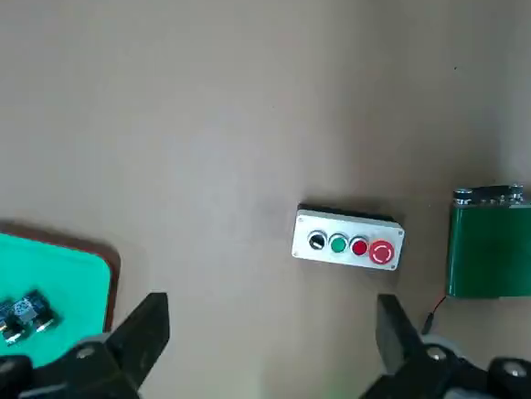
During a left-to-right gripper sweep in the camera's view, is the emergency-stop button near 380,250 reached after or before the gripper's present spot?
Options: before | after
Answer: after
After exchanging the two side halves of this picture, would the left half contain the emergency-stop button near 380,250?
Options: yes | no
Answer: yes
